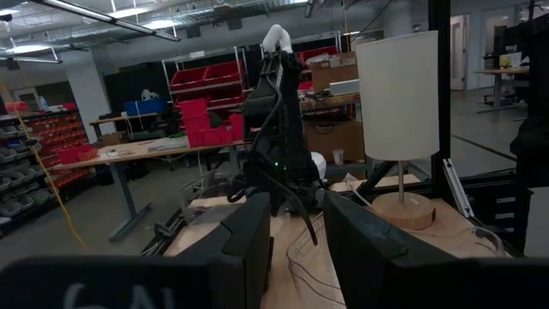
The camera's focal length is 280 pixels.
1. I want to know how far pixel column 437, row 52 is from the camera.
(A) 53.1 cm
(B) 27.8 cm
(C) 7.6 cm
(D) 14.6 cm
(A) 53.1 cm
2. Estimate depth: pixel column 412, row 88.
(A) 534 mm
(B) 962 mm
(A) 534 mm
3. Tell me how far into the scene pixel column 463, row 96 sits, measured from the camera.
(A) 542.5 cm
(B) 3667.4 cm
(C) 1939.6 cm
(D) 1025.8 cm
(A) 542.5 cm
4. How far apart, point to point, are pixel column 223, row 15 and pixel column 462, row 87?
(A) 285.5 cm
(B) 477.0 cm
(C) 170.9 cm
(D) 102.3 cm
(B) 477.0 cm
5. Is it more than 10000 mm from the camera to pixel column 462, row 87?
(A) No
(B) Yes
(A) No
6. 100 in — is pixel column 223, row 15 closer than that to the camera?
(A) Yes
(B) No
(B) No
